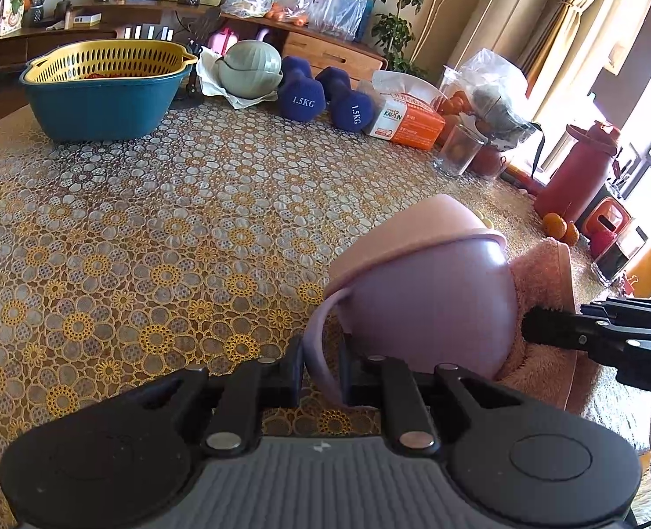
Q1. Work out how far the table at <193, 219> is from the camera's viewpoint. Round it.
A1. Estimated at 24 centimetres.

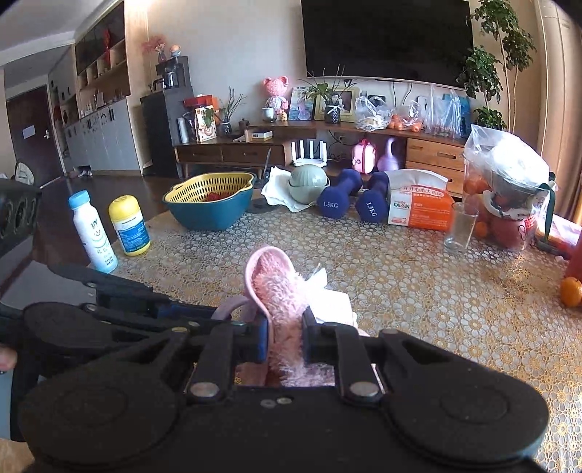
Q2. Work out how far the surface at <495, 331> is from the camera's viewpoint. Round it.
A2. Estimated at 27 centimetres.

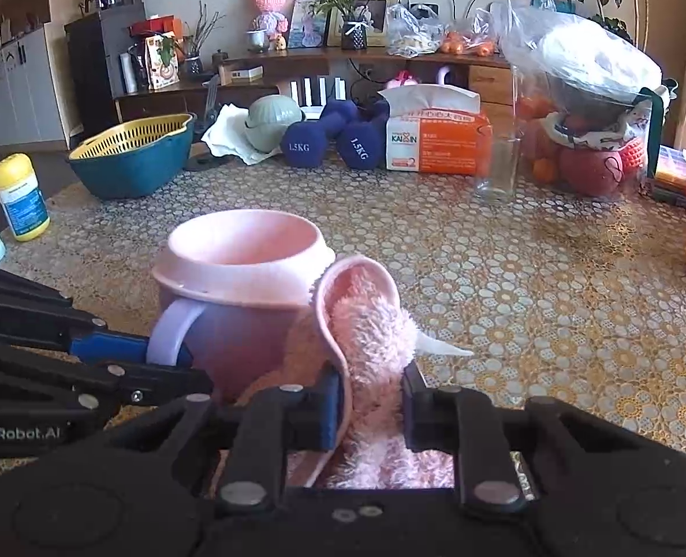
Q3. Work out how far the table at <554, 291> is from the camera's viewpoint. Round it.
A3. Estimated at 33 centimetres.

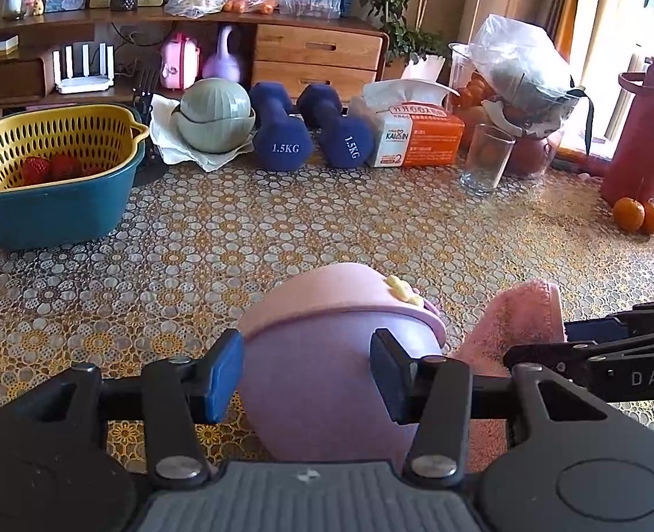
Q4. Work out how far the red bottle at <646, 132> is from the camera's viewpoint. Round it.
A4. Estimated at 52 centimetres.

